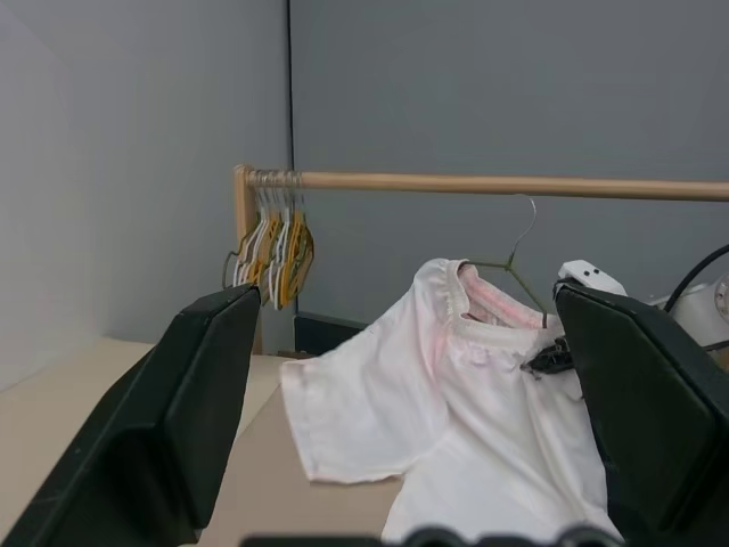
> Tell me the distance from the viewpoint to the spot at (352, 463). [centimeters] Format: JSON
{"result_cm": 49.7}
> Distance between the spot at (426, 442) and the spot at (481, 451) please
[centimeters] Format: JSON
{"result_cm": 5.9}
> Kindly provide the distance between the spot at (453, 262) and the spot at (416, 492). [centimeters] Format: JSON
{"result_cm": 26.7}
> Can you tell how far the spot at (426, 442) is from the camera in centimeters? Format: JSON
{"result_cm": 49.4}
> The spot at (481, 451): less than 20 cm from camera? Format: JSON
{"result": false}
